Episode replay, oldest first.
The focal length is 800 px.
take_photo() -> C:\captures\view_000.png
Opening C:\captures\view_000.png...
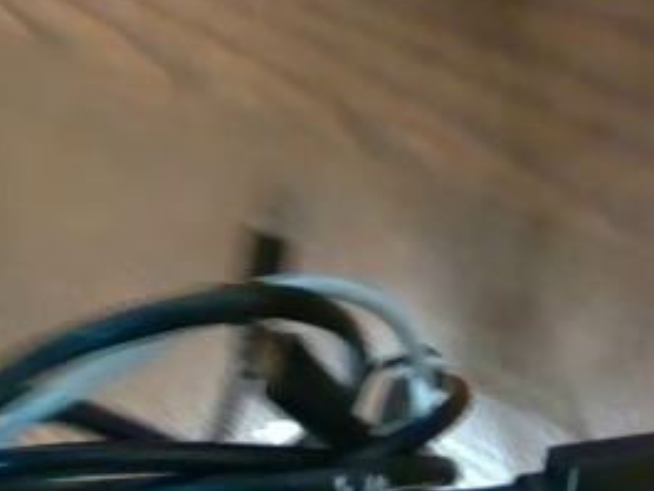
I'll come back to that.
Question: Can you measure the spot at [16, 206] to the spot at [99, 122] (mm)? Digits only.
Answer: 62

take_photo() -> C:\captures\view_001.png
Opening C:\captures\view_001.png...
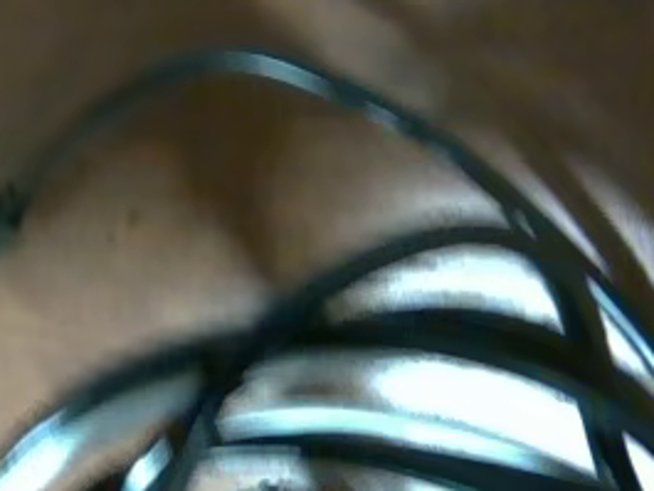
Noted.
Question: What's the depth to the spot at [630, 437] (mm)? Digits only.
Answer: 140

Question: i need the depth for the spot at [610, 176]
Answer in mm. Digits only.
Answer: 137

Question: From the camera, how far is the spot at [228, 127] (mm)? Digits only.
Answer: 158

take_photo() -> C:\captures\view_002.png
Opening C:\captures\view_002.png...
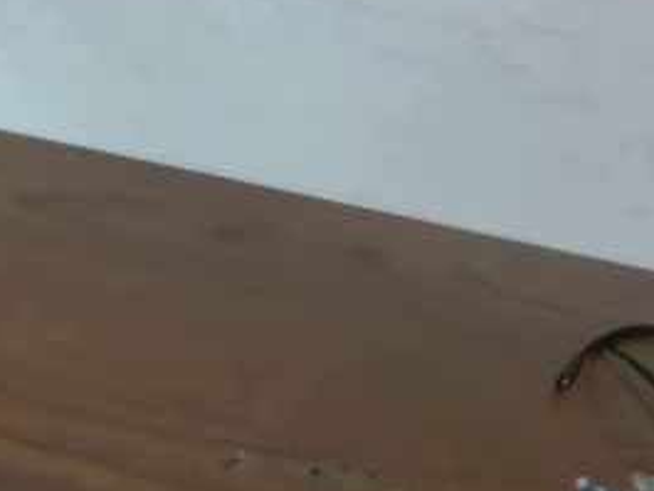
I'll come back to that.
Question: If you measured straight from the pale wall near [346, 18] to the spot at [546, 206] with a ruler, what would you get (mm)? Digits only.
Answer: 205

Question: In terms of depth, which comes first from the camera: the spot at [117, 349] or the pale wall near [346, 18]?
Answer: spot at [117, 349]

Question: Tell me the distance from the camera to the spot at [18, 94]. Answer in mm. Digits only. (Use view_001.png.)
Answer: 175

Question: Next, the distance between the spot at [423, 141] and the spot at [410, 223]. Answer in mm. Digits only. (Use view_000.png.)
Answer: 28

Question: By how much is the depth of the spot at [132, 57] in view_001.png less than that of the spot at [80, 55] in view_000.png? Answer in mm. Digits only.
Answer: 189

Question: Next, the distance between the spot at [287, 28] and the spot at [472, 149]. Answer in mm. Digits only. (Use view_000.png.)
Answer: 84

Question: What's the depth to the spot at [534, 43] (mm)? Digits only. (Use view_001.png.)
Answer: 136

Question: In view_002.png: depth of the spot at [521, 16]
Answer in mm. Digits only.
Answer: 578

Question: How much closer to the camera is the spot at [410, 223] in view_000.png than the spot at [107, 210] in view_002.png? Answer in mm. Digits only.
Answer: 229

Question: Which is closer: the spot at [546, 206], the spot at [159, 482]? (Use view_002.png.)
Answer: spot at [159, 482]

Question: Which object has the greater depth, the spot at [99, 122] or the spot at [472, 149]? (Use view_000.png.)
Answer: spot at [99, 122]

